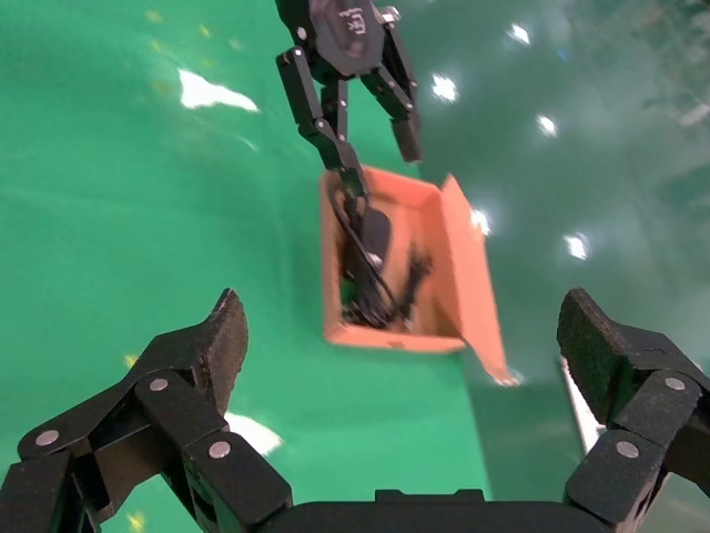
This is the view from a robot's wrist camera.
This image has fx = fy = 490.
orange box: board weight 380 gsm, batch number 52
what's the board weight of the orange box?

The orange box's board weight is 380 gsm.

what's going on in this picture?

Black robot grippers are over a green surface, with one reaching into an open orange box that holds a dark object and black cable.

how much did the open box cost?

can't tell from a photo

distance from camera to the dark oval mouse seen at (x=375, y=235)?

54.7 centimetres

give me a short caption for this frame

A robot gripper reaches into an open orange box on a green surface.

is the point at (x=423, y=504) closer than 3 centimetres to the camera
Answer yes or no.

no

